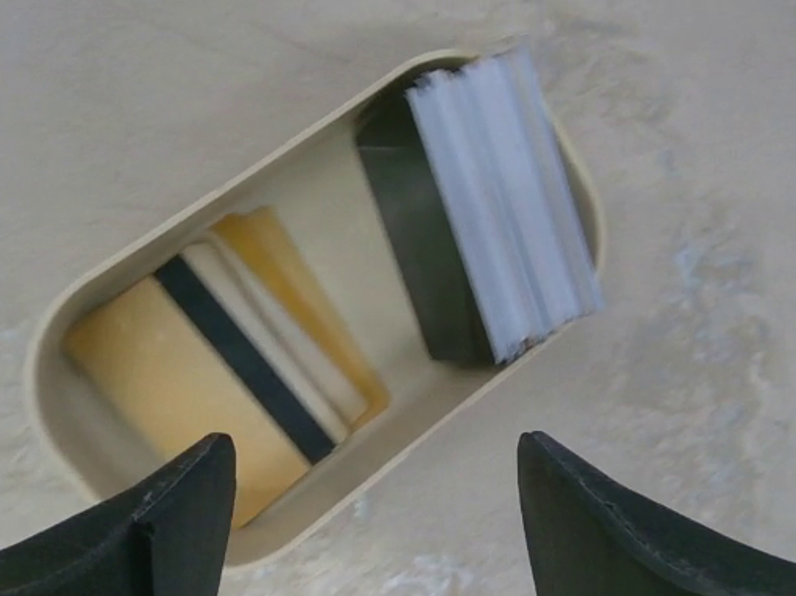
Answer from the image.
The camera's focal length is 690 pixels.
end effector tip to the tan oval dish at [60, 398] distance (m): 0.117
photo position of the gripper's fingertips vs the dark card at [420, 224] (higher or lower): lower
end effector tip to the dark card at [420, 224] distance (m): 0.109
